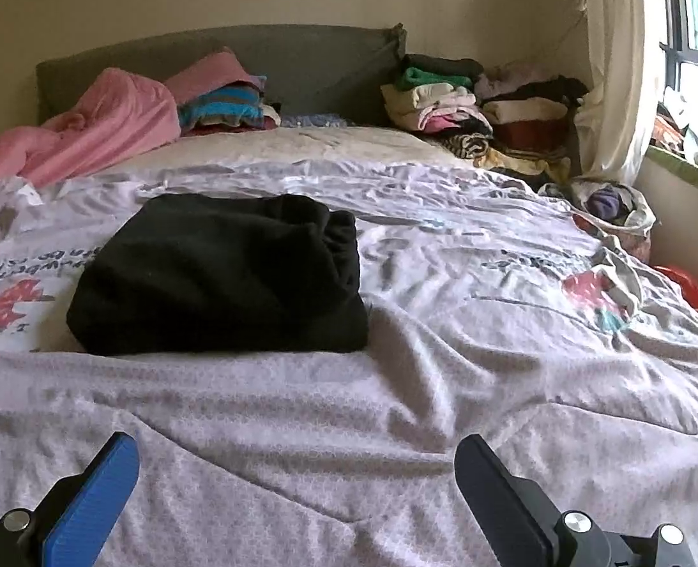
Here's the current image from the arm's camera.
Q: Relative to the camera, is pixel x=90, y=398 farther off than pixel x=429, y=249? Answer yes or no.
A: No.
Q: Tell me the distance between the camera and pixel x=587, y=83. Report lengths in inches. Just the number.
A: 65.9
Q: Camera distance of pixel x=262, y=152? Report lengths in inches. Just the number.
A: 43.6
Q: Check which of pixel x=548, y=380 and pixel x=569, y=117 is farther from the camera.
A: pixel x=569, y=117
Q: Find the distance between pixel x=179, y=299 and the camera. Report lengths in inches. Just the number.
A: 8.6
Q: Please estimate how far pixel x=569, y=117 lies from pixel x=548, y=380. Report lengths in inches. Just the number.
A: 80.1
Q: what is distance between pixel x=587, y=83 and pixel x=262, y=152
Report lengths in inches. Just the number.
A: 73.0
